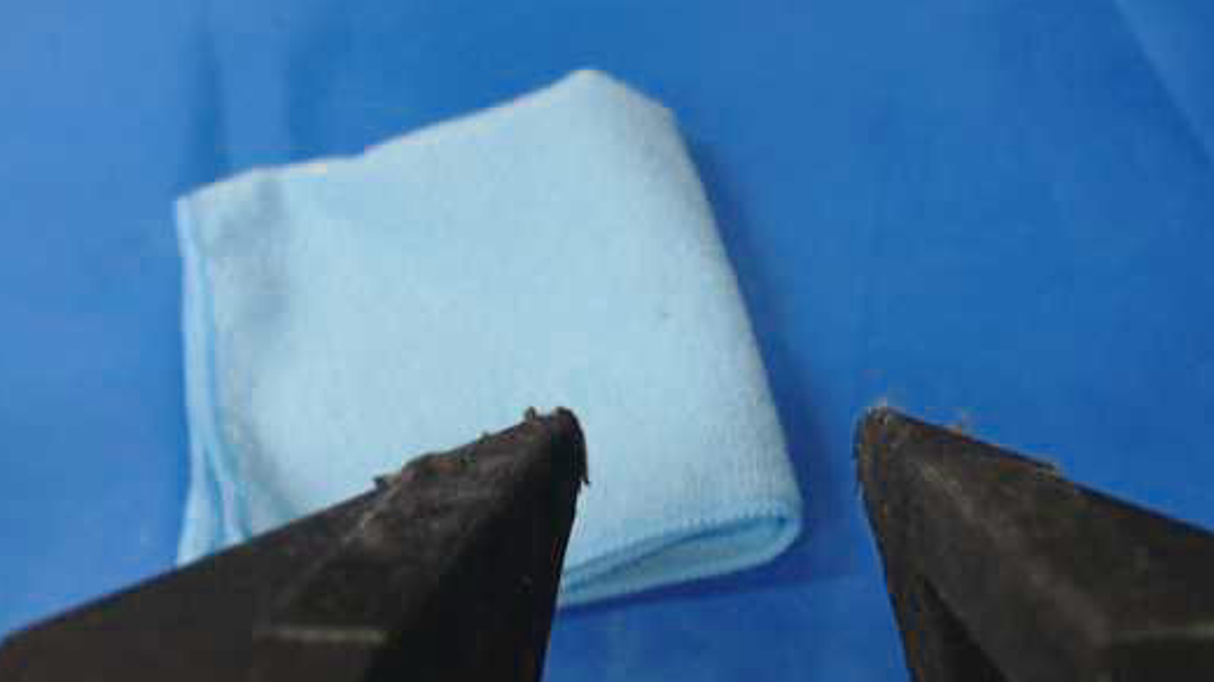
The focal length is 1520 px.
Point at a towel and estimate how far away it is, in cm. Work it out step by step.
Pixel: (510, 258)
Endpoints: (192, 448), (741, 298)
Size in pixels = sqrt((741 - 192)**2 + (448 - 298)**2) = 569 px
True size ~ 14.2 cm
Depth = focal length * true size / size in pixels = 1520 * 14.2 / 569 = 37.9 cm
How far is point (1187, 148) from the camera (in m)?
0.41
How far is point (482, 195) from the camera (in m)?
0.42
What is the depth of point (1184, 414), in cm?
36.1
